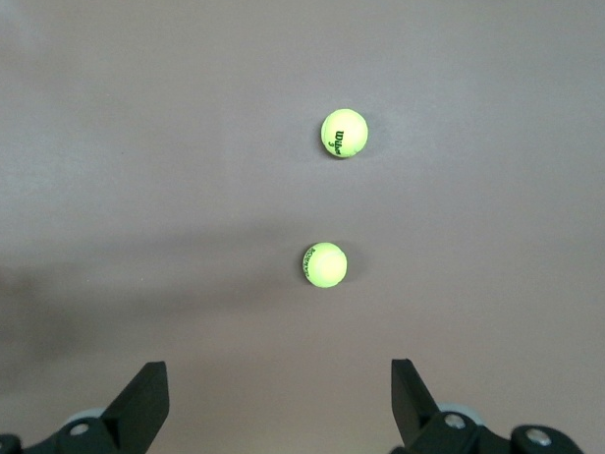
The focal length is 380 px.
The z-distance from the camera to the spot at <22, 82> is 57.8 centimetres.
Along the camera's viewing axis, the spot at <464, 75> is 57.3 centimetres out.
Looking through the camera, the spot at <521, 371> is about 63.8 centimetres away.
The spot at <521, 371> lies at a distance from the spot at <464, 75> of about 49.8 centimetres.
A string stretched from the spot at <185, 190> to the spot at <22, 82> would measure 29.4 centimetres.
